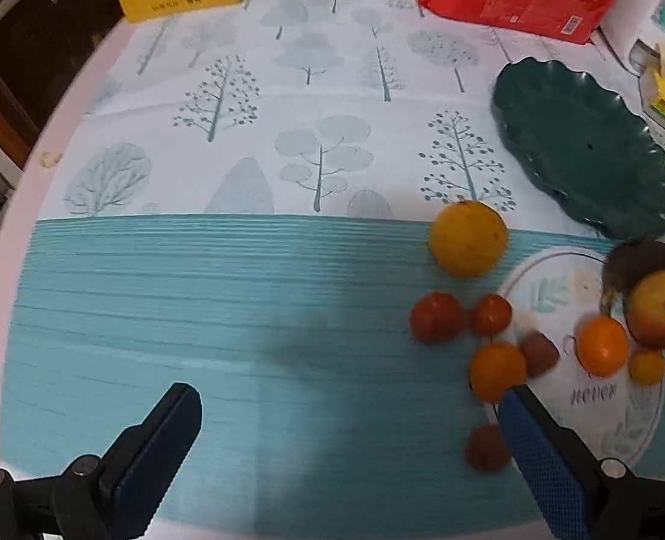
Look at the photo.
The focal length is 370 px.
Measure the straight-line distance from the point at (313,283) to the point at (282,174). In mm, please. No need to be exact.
around 96 mm
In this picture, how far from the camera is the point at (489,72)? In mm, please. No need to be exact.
around 355 mm
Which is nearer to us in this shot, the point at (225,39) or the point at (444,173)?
the point at (444,173)
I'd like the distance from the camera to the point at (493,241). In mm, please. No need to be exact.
around 224 mm
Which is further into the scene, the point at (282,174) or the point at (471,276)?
the point at (282,174)
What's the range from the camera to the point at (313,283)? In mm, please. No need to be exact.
around 258 mm
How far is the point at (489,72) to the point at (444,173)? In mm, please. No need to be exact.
around 178 mm
